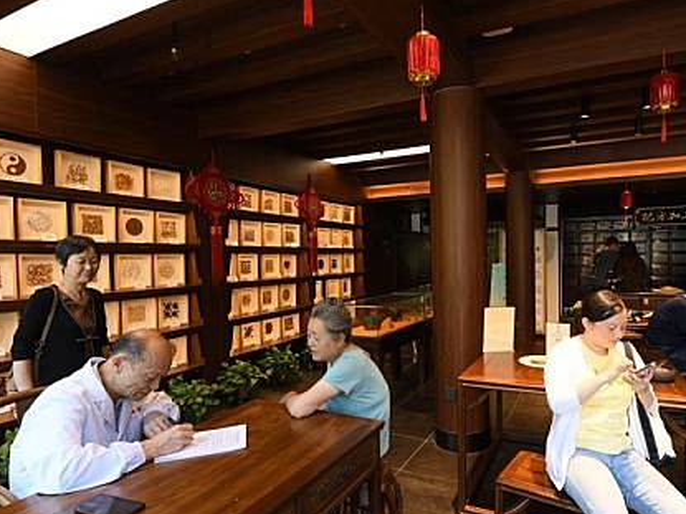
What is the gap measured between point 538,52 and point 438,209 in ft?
4.53

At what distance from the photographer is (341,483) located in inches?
60.6

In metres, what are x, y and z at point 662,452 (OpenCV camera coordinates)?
(1.43, 0.87, 1.77)

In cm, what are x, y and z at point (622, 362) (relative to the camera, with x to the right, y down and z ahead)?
(124, 47, 178)

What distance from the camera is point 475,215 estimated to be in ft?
11.1

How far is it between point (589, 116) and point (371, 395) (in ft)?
14.7

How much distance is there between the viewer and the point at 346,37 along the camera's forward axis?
3310 millimetres

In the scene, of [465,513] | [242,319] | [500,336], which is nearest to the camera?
[465,513]

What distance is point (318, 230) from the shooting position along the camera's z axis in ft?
21.6

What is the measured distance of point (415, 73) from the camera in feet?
7.22

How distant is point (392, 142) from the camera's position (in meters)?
5.95

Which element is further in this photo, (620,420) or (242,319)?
(242,319)

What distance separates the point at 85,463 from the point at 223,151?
4250 millimetres

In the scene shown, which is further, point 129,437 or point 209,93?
point 209,93

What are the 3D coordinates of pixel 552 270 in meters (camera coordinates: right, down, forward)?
(4.52, 0.29, 8.89)

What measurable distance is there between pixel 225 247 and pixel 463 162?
2.97 m

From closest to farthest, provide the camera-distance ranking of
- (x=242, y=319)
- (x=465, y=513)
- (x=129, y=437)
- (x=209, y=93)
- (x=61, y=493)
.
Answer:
(x=61, y=493), (x=129, y=437), (x=465, y=513), (x=209, y=93), (x=242, y=319)

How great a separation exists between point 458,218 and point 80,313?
2512 millimetres

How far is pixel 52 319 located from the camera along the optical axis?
2506mm

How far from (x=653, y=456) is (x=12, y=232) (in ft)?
14.0

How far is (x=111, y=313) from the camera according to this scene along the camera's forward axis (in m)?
4.15

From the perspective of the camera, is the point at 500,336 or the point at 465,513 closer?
the point at 465,513

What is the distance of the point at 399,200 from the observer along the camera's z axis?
7.82 metres
